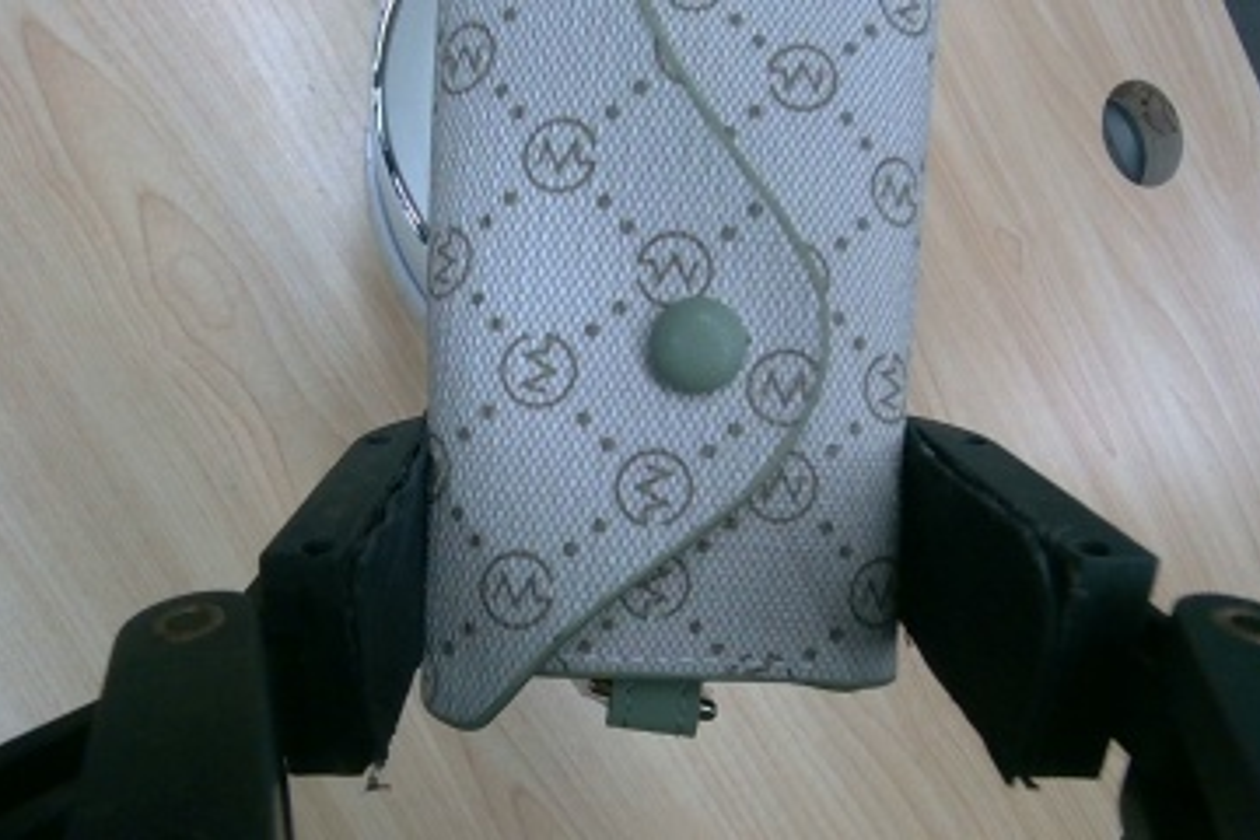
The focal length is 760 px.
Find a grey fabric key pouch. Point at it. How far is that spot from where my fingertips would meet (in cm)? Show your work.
Where the fingertips would meet: pixel (657, 463), depth ≈ 11.2 cm
Grey fabric key pouch: pixel (684, 138), depth ≈ 8.3 cm
Ahead = object depth − fingertip depth = 8.3 − 11.2 = -2.9 cm
Right of the fingertips ≈ 0.1 cm
Down from the fingertips ≈ -3.7 cm
Distance = √(ahead² + right² + down²) = √((-2.9)² + 0.1² + (-3.7)²) = 4.7 cm
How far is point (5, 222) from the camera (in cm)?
21.1
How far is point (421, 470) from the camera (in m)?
0.086
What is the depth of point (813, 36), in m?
0.084
